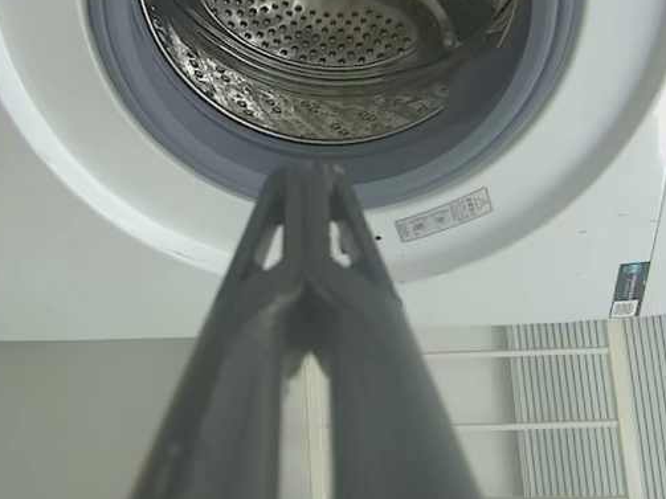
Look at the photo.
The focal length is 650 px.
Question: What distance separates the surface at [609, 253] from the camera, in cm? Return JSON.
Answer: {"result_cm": 54.7}

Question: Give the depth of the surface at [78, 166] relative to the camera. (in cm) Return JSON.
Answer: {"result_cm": 52.6}

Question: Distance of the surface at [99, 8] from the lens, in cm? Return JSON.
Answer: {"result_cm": 43.8}

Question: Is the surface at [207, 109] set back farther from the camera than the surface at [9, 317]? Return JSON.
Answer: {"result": false}

